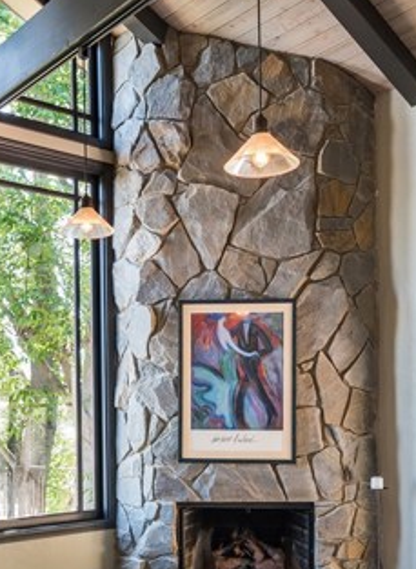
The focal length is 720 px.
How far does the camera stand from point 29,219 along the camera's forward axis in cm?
464

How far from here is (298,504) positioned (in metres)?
4.37

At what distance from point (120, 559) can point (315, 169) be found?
9.16 feet

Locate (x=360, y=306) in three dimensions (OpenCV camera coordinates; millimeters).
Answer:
(956, 149, 4655)

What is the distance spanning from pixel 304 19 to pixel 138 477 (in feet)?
9.67

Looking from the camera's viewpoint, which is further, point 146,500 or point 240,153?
point 146,500

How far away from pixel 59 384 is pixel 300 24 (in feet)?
8.68

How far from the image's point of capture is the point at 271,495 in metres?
4.37

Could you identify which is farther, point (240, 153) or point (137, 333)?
point (137, 333)

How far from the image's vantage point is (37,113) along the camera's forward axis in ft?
15.5

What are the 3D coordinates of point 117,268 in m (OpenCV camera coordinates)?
(-0.62, -0.11, 4.85)

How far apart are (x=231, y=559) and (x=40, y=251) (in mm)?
2421

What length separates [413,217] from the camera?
4.64 meters

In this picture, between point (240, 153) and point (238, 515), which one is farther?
point (238, 515)

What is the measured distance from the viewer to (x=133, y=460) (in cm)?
458

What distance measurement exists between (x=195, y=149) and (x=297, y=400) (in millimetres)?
1707

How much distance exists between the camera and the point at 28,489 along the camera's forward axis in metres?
4.34

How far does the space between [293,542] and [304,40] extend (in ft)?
10.4

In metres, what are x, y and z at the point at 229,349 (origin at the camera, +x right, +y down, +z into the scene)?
(0.13, 0.42, 4.53)

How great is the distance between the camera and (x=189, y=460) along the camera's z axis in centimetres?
444

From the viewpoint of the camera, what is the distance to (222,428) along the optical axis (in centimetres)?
447
